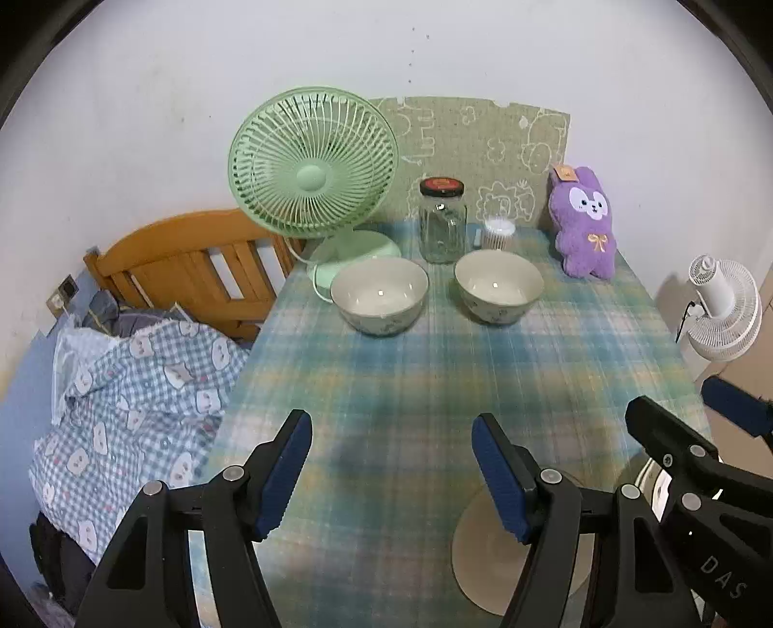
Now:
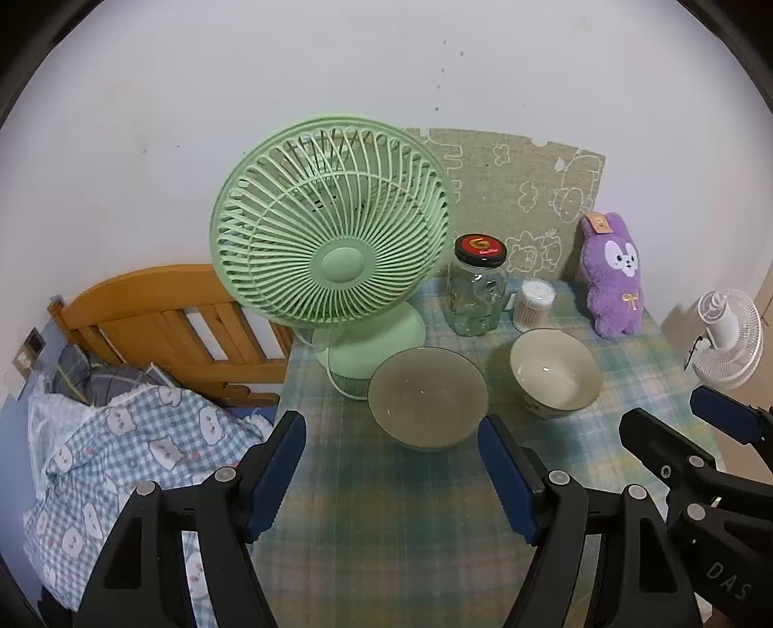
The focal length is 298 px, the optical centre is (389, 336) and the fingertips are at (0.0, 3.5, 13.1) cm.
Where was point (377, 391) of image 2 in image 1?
[338, 285]
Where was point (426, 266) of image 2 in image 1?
[377, 185]
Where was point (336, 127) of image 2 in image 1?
[310, 94]
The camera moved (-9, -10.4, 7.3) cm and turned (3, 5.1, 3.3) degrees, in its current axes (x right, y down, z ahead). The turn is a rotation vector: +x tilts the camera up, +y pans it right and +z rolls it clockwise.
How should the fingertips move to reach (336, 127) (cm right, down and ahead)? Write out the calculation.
Match in image 1: (310, 94)
Lens distortion: too large to triangulate
Depth by eye: about 16.0 cm
Right of the camera: about -3.6 cm
Down from the camera: about -13.9 cm
From the fingertips = (right, down, depth) - fingertips = (-3.6, -13.9, 16.0) - (0.0, 3.5, 13.1) = (-3.6, -17.4, 2.9) cm
Is that point where the fingertips would close? no
